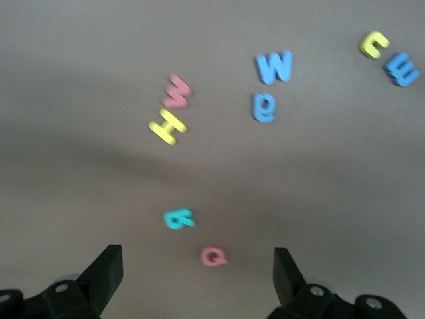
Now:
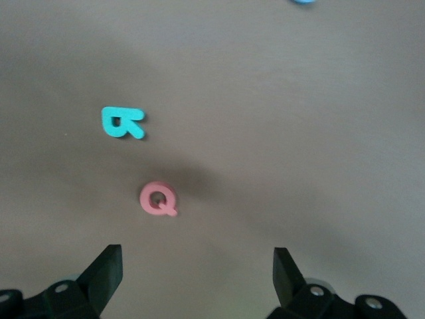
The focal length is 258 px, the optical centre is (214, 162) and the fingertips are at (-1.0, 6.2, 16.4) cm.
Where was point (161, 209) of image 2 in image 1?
[216, 261]
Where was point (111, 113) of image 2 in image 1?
[170, 216]
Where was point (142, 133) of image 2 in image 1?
[194, 222]
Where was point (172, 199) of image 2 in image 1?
[224, 254]
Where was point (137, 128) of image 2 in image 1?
[190, 221]
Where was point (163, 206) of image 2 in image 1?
[217, 259]
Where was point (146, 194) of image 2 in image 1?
[203, 254]
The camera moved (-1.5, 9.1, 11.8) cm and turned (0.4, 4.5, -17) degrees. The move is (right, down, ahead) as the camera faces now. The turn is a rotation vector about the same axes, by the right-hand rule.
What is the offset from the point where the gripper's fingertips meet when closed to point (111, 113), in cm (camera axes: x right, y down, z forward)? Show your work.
Same point in image 1: (170, 216)
Lens distortion: small
With the camera's turn undone = (170, 216) rotated by (-0.4, -4.5, 17) degrees = (135, 200)
Disparity in y = 200 - 113 = 87 px
Pixels from centre = 200 - 162 = 38 px
Depth = (focal length * move down - pixels from centre * move ahead) / disparity = (258 * 9.1 - 38 * 11.8) / 87 = (2347.8 - 448.4) / 87 = 1899.4 / 87 = 21.8 cm
Right of the camera = (x - centre x) * depth / focal length = (111 - 214) * 21.8 / 258 = -8.7 cm
Down from the camera = (y - centre y) * depth / focal length = (113 - 162) * 21.8 / 258 = -4.1 cm
From the fingertips = (right, down, depth) - fingertips = (-8.7, -4.1, 21.8) - (-1.0, 6.2, 16.4) = (-7.7, -10.3, 5.4) cm
Between the fingers? no
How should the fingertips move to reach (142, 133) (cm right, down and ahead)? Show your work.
Same point in image 1: (194, 222)
Lens distortion: small
With the camera's turn undone = (194, 222) rotated by (-0.4, -4.5, 17) degrees = (156, 213)
Disparity in y = 213 - 133 = 80 px
Pixels from centre = 213 - 162 = 51 px
Depth = (focal length * move down - pixels from centre * move ahead) / disparity = (258 * 9.1 - 51 * 11.8) / 80 = (2347.8 - 601.8) / 80 = 1746 / 80 = 21.8 cm
Right of the camera = (x - centre x) * depth / focal length = (142 - 214) * 21.8 / 258 = -6.1 cm
Down from the camera = (y - centre y) * depth / focal length = (133 - 162) * 21.8 / 258 = -2.5 cm
From the fingertips = (right, down, depth) - fingertips = (-6.1, -2.5, 21.8) - (-1.0, 6.2, 16.4) = (-5.1, -8.7, 5.4) cm
Between the fingers? no
